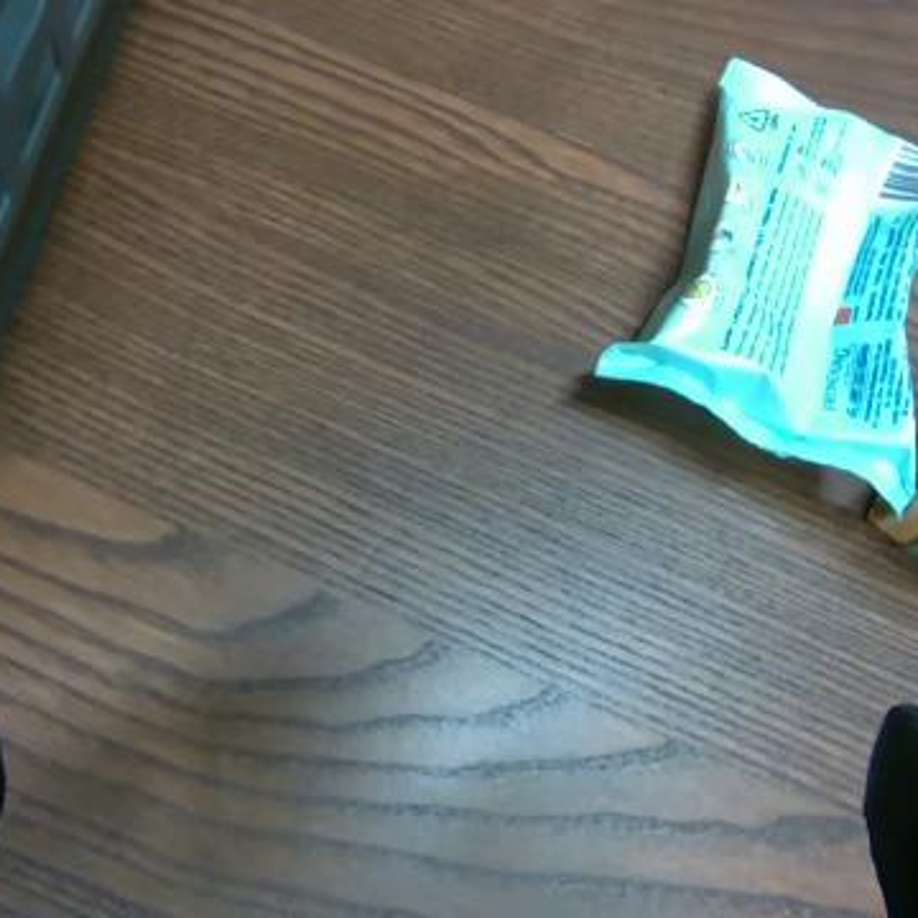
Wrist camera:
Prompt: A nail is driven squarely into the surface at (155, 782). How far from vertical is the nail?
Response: 0°

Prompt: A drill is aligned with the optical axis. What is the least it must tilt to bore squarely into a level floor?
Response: 21°

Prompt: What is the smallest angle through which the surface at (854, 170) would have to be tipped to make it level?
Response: 4°

